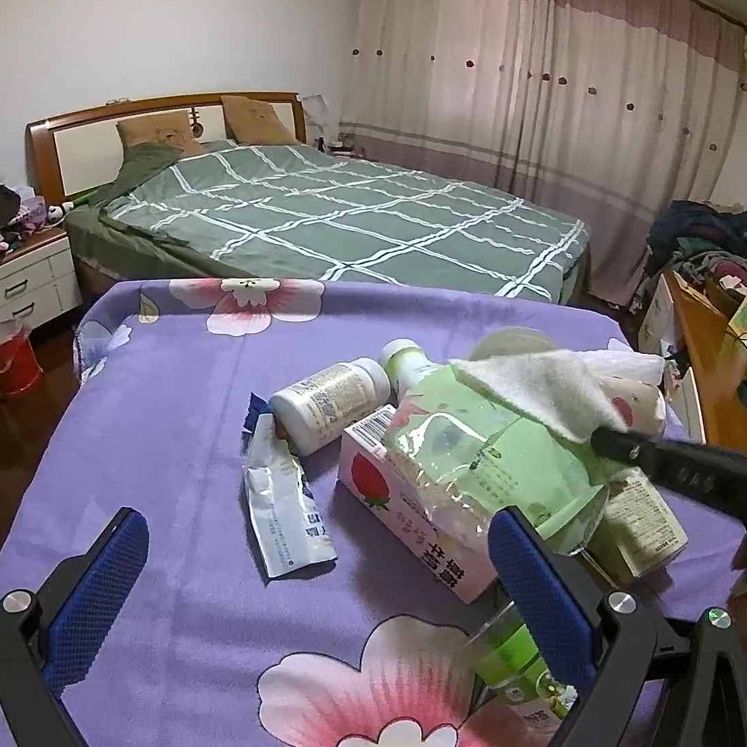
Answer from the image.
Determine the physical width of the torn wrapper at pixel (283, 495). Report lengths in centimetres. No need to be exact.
4
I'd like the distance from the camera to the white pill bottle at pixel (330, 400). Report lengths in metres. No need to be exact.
0.28
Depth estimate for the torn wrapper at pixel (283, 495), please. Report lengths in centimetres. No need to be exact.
25
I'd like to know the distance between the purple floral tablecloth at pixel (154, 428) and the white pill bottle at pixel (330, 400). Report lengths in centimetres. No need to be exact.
14
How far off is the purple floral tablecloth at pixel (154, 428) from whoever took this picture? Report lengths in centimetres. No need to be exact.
31
